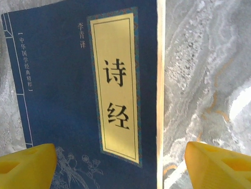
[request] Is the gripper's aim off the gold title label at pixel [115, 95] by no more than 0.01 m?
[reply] No.
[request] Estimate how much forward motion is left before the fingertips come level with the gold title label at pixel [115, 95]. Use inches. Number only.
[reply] 0.9
